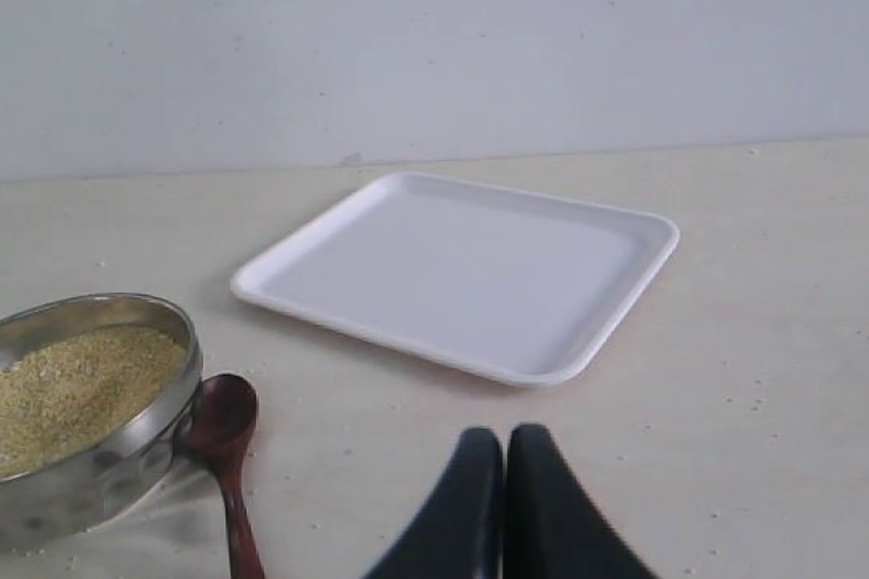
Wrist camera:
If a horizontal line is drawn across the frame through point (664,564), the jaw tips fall above it.
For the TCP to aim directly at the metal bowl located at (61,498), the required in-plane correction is 7.0 inches left and 5.0 inches down.
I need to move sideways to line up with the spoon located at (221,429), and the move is 5.5 inches left.
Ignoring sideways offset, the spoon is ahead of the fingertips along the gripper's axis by 9.7 inches.
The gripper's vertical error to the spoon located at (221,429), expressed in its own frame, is 5.6 inches down.
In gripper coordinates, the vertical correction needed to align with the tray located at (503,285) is 4.5 inches down.
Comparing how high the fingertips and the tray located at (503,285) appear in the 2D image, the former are lower.
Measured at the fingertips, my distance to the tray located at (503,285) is 15.4 inches.
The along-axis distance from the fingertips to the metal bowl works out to 6.7 inches.
